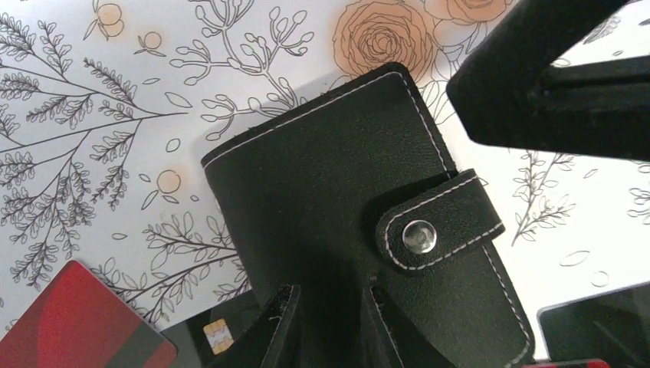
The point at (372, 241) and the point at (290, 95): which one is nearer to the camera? the point at (372, 241)
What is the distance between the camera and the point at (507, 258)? 4.7 in
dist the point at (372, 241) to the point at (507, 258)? 2.2 in
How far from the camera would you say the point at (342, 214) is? 4.1 in
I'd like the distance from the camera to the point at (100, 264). 4.9 in
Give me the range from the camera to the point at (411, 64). 4.9 in
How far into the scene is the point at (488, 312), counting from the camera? 4.1 in
